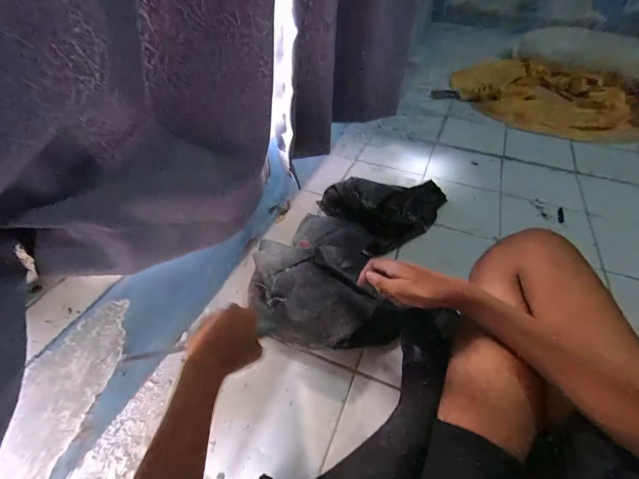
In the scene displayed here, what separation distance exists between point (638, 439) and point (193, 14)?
564 millimetres

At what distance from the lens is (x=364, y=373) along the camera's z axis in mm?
497

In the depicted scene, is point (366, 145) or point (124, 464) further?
point (366, 145)

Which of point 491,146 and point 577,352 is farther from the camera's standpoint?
point 491,146

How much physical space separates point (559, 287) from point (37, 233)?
0.569 metres

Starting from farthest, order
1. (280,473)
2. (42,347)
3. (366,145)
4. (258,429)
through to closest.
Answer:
1. (366,145)
2. (258,429)
3. (280,473)
4. (42,347)

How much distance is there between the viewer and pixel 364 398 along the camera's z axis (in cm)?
47.5

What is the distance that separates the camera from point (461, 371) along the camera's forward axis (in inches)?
14.97

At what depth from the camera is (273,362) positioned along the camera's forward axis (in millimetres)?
507

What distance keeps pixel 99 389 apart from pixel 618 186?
4.266 ft

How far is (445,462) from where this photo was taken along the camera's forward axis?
0.355 m

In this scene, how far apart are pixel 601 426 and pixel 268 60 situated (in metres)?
0.485

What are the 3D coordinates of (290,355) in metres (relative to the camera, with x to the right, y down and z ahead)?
(-0.047, 0.186, 0.513)

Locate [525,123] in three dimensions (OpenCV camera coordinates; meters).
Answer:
(0.755, -0.427, 1.170)

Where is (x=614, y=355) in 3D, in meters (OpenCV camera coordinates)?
(0.308, 0.122, 0.334)

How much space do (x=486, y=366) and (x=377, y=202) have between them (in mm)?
445

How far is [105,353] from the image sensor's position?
0.396 m

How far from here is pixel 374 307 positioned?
513 millimetres

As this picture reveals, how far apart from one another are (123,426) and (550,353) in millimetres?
553

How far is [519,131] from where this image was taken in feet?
3.629

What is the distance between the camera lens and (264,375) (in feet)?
1.627

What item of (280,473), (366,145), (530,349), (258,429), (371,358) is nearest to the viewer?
(530,349)

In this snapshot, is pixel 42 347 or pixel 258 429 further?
pixel 258 429
